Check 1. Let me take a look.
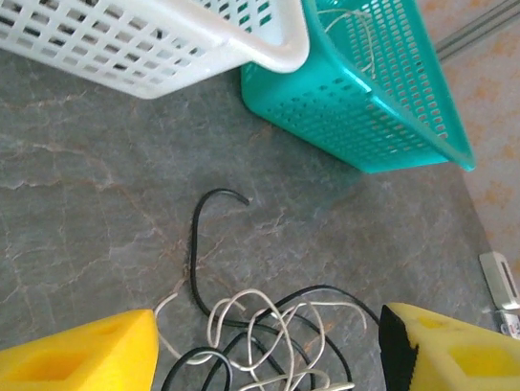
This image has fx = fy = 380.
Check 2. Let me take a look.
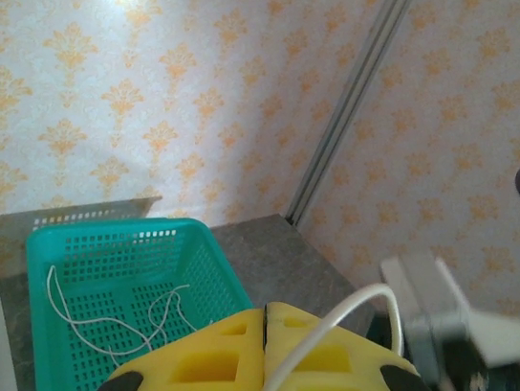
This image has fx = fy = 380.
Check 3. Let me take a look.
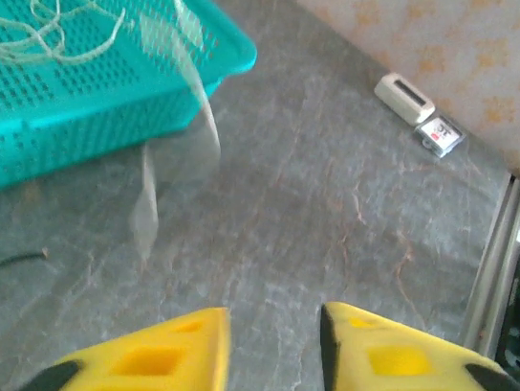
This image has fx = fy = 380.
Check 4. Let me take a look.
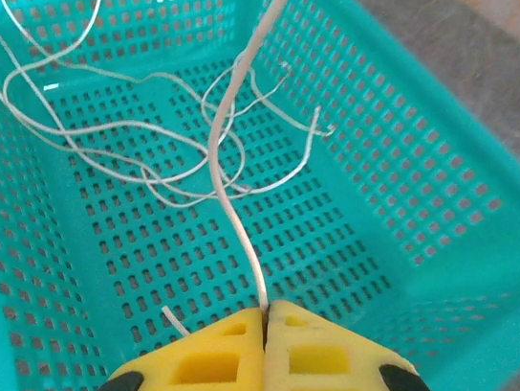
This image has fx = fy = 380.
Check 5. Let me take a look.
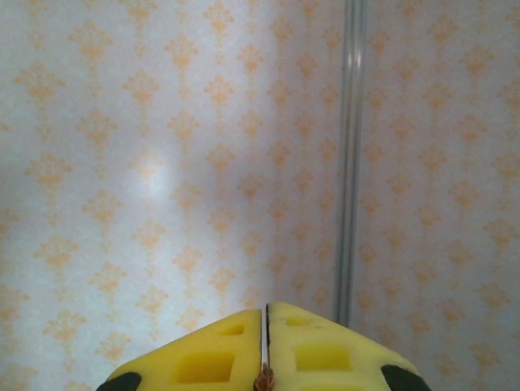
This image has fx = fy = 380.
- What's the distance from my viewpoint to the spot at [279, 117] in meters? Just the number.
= 0.776
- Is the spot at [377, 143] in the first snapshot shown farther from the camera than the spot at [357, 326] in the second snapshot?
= No
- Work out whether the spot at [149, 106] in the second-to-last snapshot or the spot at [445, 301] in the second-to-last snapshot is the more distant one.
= spot at [149, 106] in the second-to-last snapshot
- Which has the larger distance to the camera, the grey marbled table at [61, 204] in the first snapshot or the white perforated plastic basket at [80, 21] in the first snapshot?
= grey marbled table
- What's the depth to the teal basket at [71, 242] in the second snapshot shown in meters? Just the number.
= 0.543
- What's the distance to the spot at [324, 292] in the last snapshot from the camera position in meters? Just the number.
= 0.960
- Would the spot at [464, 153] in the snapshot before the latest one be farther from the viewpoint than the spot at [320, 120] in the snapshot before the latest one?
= No
